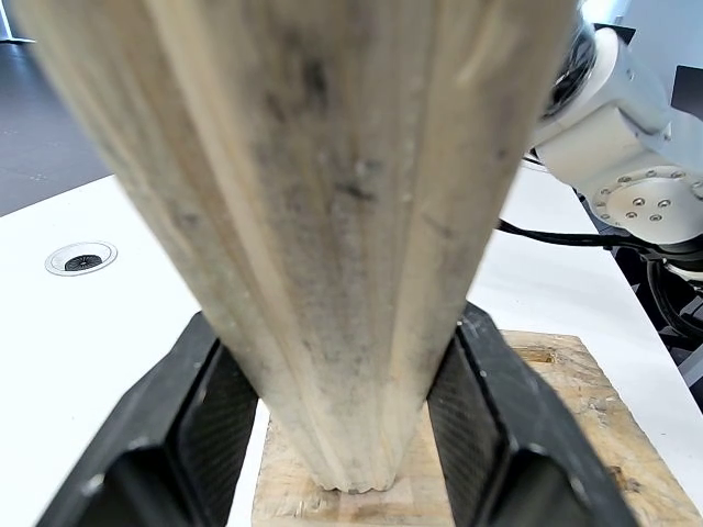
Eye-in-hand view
<question>Is pixel x=26, y=312 located more distant from the camera compared to pixel x=46, y=395?</question>
<answer>Yes.</answer>
<question>Is pixel x=99, y=217 located more distant from the camera compared to pixel x=446, y=396?</question>
<answer>Yes.</answer>
<question>Is pixel x=31, y=301 located more distant from the camera compared to pixel x=59, y=373?</question>
<answer>Yes.</answer>
<question>Where along the depth axis is pixel x=43, y=359, counting from the camera? (in cm) Just the number.</question>
<answer>21.8</answer>
<question>Estimate, in the real 3D scene, the distance from pixel x=46, y=395 to pixel x=59, y=373. (in cm) Just the number.</question>
<answer>1.6</answer>
<question>Please determine how far apart pixel x=99, y=217 and pixel x=446, y=396 are. (in cm) Just the number.</question>
<answer>40.5</answer>
